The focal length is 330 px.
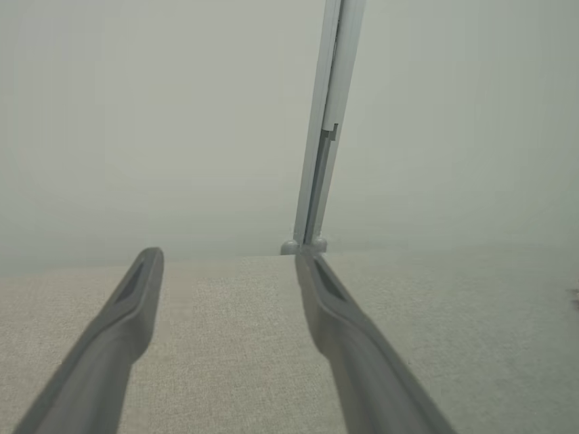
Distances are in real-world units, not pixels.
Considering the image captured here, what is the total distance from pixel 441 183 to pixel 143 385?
829 mm

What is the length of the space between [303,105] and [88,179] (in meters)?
0.45

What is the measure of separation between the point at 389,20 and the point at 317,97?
0.633 ft

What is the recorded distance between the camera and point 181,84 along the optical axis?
0.58m

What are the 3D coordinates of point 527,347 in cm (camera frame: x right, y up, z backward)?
(23.3, -12.9, -35.1)

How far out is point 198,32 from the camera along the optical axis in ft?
1.85

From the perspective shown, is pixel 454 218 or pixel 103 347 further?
pixel 454 218

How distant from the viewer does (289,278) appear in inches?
16.31

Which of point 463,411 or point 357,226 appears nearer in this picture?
point 463,411

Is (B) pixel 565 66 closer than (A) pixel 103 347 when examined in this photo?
No

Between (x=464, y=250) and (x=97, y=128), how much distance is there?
25.73 inches

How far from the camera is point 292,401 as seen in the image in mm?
249

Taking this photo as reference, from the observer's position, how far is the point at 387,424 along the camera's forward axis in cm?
5.9

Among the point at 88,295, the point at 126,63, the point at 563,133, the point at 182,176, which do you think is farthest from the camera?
the point at 563,133

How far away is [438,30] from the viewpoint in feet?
2.35

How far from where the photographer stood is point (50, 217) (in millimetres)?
580

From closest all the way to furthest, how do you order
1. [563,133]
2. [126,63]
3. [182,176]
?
[126,63] → [182,176] → [563,133]

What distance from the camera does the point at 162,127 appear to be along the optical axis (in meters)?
0.60

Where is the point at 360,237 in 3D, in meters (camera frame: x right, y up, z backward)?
(0.176, -0.054, -0.874)

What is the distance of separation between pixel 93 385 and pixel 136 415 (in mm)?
207

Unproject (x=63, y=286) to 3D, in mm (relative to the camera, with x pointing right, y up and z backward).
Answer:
(-259, -79, -341)

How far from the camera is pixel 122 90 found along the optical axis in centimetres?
55.1

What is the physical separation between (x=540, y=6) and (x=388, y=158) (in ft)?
1.42
